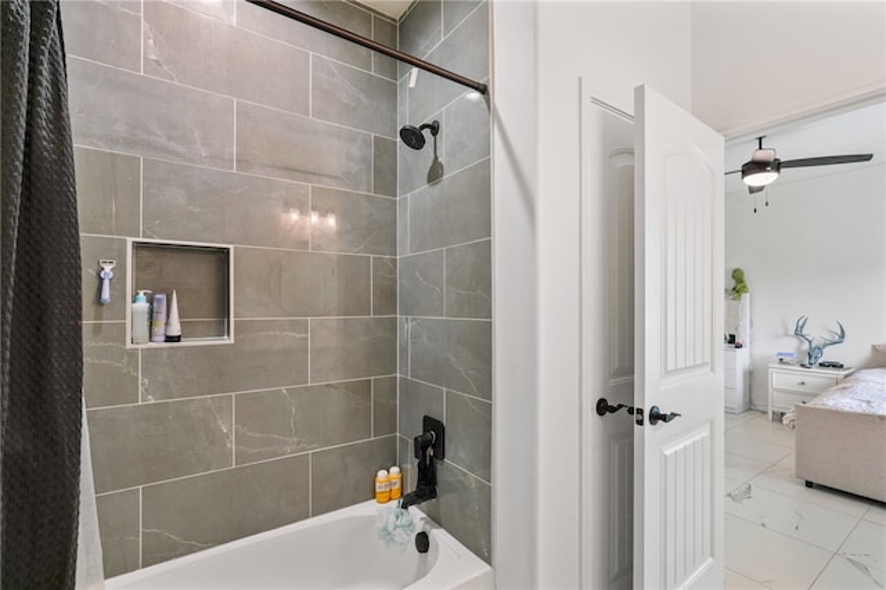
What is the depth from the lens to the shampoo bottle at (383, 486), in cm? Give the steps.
Edges: (382, 468), (382, 503)
True size across the view ≈ 16.1 cm
Size in the image = 503 - 468 = 35 px
Focal length ≈ 420 px
Depth = focal length × true size / size in the image = 420 × 16.1 / 35 = 193.2 cm
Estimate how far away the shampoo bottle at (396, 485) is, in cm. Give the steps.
Edges: (395, 465), (396, 500)
True size across the view ≈ 16.0 cm
Size in the image = √((396 - 395)² + (500 - 465)²) = 35 px
Depth = focal length × true size / size in the image = 420 × 16.0 / 35 = 192.0 cm
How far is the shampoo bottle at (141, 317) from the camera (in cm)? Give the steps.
Edges: (141, 290), (139, 344)
True size across the view ≈ 18.9 cm
Size in the image = √((141 - 139)² + (344 - 290)²) = 54 px
Depth = focal length × true size / size in the image = 420 × 18.9 / 54 = 147.0 cm
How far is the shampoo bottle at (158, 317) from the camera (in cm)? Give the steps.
Edges: (160, 293), (157, 342)
True size across the view ≈ 17.5 cm
Size in the image = √((160 - 157)² + (342 - 293)²) = 49 px
Depth = focal length × true size / size in the image = 420 × 17.5 / 49 = 150.0 cm
